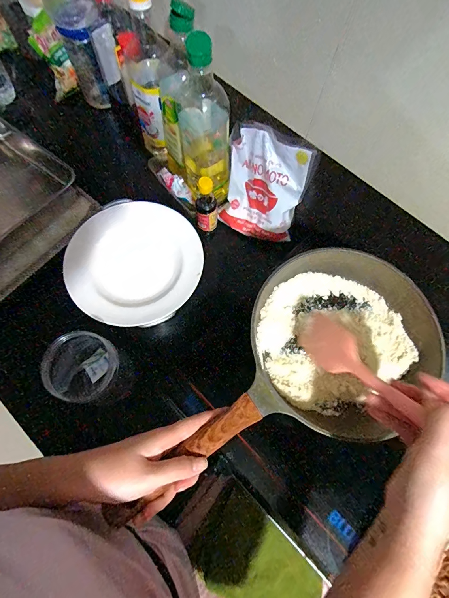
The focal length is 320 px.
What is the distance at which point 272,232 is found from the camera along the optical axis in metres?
0.621

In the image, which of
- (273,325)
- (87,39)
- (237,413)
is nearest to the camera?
(237,413)

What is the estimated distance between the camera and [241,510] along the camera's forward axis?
1.543ft

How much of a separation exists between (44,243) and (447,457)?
0.677 m

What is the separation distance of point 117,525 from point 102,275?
350 mm

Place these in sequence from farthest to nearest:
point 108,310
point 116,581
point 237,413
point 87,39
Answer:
point 87,39, point 108,310, point 237,413, point 116,581

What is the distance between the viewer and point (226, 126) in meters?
0.529

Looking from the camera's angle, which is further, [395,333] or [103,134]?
[103,134]

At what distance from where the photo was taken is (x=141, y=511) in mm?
297

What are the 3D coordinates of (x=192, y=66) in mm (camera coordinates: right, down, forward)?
(-45, -324, 440)

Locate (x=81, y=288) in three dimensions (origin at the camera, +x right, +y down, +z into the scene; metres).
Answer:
(-0.227, -0.017, 0.500)

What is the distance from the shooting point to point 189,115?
1.725 feet

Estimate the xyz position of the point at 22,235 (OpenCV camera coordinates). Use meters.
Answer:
(-0.387, -0.121, 0.603)

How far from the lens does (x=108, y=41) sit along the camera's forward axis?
611 mm

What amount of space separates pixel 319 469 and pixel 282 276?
29.6cm

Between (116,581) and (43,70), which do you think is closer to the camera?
(116,581)

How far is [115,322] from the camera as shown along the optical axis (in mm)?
473

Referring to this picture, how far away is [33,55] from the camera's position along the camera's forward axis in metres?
0.679

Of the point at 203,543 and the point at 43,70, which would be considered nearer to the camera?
the point at 203,543

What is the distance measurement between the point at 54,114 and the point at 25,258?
46.2 centimetres

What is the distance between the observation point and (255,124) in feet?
1.698

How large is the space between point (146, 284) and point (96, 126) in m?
0.571

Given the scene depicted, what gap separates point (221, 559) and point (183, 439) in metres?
0.264
